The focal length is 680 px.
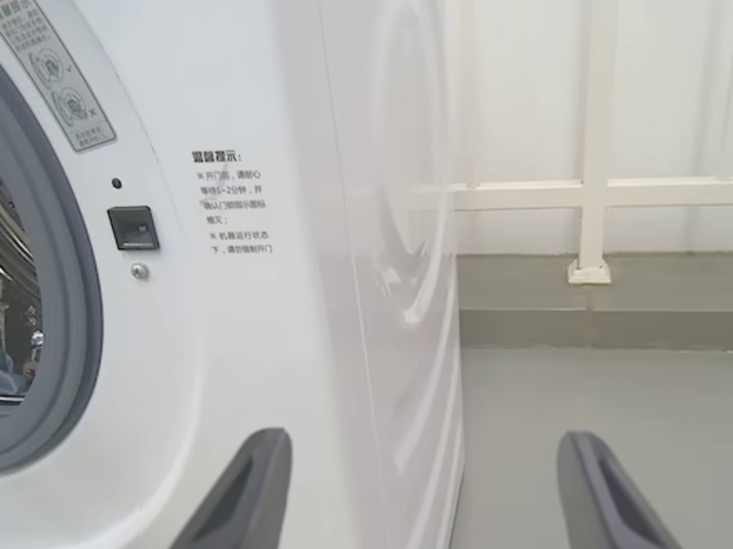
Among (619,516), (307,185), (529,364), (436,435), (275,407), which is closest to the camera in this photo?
(619,516)

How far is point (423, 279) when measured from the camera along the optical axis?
0.553m

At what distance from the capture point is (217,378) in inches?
13.90

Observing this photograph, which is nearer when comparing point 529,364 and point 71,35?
point 71,35

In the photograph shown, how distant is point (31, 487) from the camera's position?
0.450 m

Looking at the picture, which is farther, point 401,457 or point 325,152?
point 401,457

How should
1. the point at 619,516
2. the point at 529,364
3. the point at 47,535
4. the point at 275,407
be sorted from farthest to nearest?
1. the point at 529,364
2. the point at 47,535
3. the point at 275,407
4. the point at 619,516

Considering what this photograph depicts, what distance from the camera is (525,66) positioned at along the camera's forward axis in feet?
3.979

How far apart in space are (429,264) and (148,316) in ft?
0.909

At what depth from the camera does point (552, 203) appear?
4.056 feet

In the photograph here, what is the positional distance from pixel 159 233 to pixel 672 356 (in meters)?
0.988

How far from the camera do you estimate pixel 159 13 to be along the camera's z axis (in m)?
0.293

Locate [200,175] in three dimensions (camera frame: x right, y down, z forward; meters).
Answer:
(-0.072, -0.042, 0.314)

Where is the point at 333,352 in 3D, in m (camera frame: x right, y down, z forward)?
(-0.017, 0.039, 0.338)

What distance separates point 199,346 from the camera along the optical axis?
352 millimetres

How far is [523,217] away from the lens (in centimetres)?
134.5

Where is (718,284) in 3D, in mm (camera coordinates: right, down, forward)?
(630, 16, 1200)

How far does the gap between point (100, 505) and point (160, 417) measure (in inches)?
3.92

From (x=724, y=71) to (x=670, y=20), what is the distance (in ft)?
0.400

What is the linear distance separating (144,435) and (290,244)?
17.3cm

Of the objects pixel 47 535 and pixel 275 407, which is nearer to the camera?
pixel 275 407

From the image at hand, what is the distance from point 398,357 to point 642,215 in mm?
1003

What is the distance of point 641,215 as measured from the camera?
1.325m
